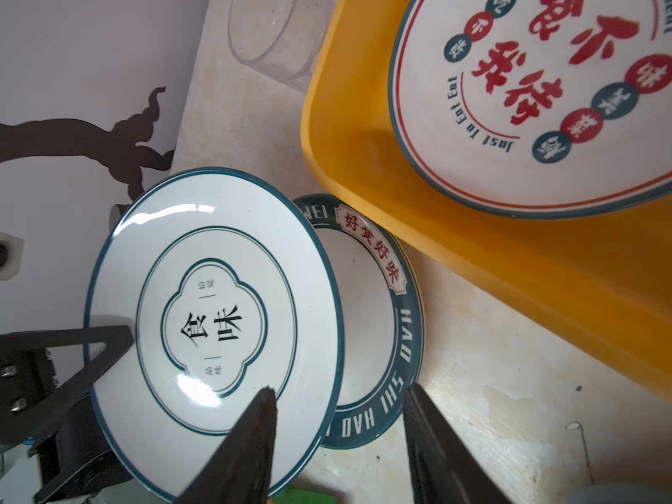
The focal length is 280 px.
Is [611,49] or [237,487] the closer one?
[237,487]

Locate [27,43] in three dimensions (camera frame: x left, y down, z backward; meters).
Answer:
(0.406, -0.257, -0.363)

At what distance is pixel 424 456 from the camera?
0.078 metres

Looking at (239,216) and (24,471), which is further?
(24,471)

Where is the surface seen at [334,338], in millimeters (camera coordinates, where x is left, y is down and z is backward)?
(1, 43, -153)

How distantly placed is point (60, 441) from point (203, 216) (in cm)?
28.8

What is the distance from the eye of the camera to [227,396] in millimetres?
199

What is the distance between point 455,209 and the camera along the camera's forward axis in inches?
7.84

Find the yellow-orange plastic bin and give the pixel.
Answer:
(515,270)

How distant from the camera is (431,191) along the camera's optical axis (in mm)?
210

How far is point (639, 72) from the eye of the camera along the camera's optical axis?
0.453 ft

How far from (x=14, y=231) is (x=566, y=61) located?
68.5cm

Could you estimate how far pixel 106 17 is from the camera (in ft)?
1.317

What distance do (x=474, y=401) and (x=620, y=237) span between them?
12.9 centimetres

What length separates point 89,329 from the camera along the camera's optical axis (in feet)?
0.669

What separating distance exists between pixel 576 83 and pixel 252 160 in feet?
1.018

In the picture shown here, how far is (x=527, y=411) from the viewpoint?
181 millimetres

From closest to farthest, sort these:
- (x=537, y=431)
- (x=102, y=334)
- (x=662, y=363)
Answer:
(x=662, y=363) → (x=537, y=431) → (x=102, y=334)

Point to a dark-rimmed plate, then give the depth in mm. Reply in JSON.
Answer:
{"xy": [401, 330], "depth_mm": 209}
